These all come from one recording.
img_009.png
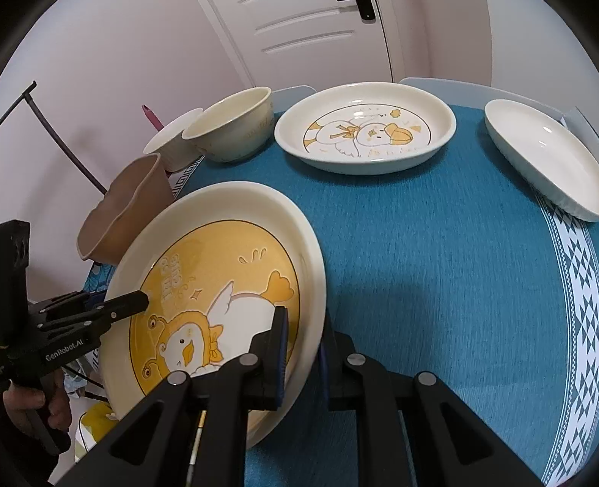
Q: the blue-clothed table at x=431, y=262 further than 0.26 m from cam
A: Nope.
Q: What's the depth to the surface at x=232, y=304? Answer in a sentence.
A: I'd say 0.14 m.
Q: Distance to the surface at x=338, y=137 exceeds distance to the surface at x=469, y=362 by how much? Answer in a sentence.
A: The surface at x=338, y=137 sits 0.13 m further back.
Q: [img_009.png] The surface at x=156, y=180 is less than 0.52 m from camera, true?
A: Yep.
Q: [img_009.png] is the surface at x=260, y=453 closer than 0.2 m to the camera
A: Yep.
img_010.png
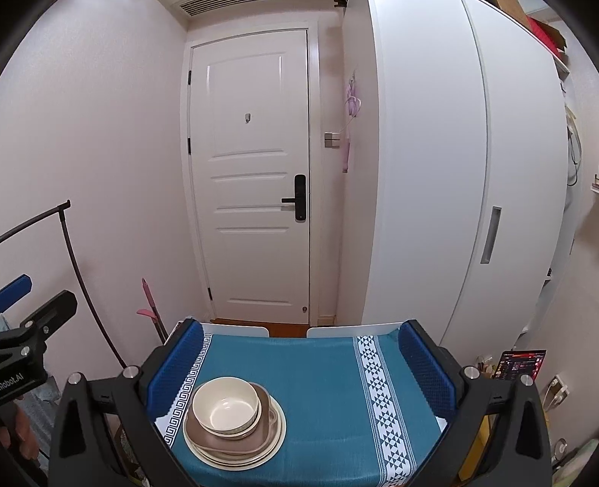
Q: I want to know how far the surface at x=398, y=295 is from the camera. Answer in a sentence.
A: It's 0.67 m away.
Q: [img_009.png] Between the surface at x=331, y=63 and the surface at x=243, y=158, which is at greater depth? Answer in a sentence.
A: My answer is the surface at x=331, y=63.
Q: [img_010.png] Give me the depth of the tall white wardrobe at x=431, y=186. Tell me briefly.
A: Roughly 0.53 m from the viewpoint.
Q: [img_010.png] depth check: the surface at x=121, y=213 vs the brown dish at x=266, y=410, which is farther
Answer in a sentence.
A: The surface at x=121, y=213 sits farther back.
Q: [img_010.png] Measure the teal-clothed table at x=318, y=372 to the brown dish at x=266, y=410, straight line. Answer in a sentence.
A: I get 0.22 m.
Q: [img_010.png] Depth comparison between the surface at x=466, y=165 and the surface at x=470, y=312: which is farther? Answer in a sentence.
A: The surface at x=470, y=312 is the farther one.
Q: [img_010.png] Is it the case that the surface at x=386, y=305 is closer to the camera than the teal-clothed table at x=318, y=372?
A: Nope.
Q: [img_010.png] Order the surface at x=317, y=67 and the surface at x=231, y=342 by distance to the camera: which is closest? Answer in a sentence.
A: I'd say the surface at x=231, y=342.
